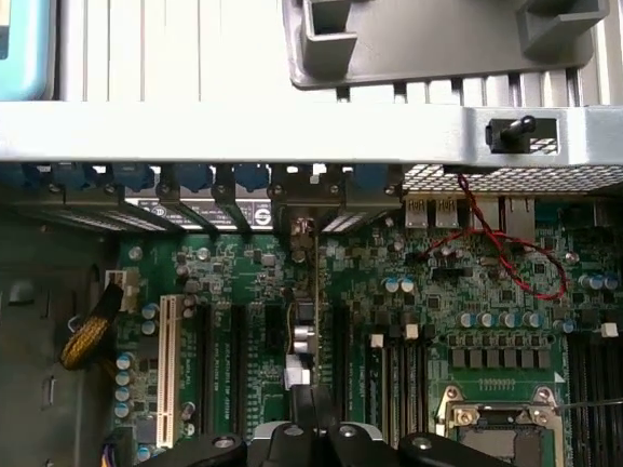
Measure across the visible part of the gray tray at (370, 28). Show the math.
Real span: about 19.0 cm
Opposite edges: (285, 31), (587, 31)
Apparent span = 587 - 285 = 302 px
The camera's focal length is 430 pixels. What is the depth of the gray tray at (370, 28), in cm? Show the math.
Distance = focal length * real span / apparent span = 430 * 19.0 / 302 = 27.1 cm
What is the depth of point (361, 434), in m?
0.099
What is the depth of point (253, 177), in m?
0.144
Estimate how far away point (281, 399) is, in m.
0.255
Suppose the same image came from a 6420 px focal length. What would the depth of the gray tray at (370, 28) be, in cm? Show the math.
Distance = focal length * real span / apparent span = 6420 * 19.0 / 302 = 403.9 cm
